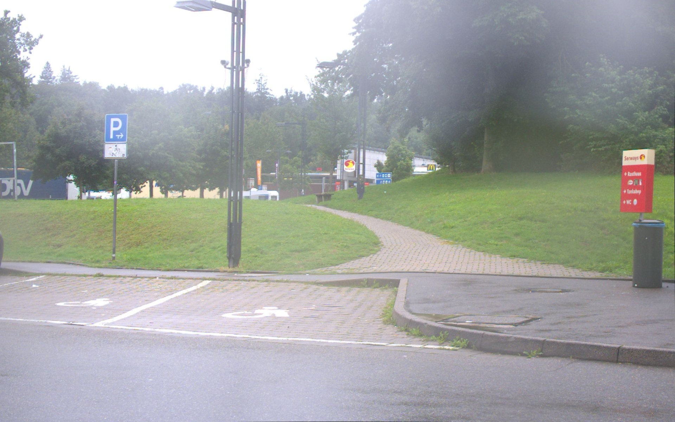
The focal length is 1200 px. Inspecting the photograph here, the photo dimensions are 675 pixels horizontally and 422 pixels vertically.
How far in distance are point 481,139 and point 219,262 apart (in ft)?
93.2

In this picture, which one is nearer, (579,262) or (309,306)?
(309,306)

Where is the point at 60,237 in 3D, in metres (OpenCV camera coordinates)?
(-6.78, 0.77, 29.80)

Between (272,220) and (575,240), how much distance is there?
6922mm

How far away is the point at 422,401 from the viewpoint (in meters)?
8.96

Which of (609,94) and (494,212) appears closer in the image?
(494,212)

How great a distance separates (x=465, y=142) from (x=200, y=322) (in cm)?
3556

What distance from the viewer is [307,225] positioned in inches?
1081

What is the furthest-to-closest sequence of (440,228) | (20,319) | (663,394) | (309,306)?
(440,228) → (309,306) → (20,319) → (663,394)

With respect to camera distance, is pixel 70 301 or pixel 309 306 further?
pixel 70 301

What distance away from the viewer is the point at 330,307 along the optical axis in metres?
16.6

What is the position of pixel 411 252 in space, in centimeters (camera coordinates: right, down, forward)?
(156, 93, 2459)

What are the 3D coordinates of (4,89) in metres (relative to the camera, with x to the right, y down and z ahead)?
(-14.42, -5.05, 52.42)

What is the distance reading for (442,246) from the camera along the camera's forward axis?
25.8m

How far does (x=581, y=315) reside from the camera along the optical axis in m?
13.9

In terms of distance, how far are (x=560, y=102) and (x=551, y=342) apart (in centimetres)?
3212

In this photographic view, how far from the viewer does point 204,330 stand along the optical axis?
47.0ft

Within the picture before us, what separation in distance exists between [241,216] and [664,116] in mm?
17731

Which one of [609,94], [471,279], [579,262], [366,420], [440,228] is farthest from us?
[609,94]

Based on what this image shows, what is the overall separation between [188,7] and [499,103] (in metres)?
25.6

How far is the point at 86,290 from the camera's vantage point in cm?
1967

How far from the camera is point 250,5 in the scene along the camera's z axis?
76.2ft

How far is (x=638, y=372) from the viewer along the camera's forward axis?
34.3ft
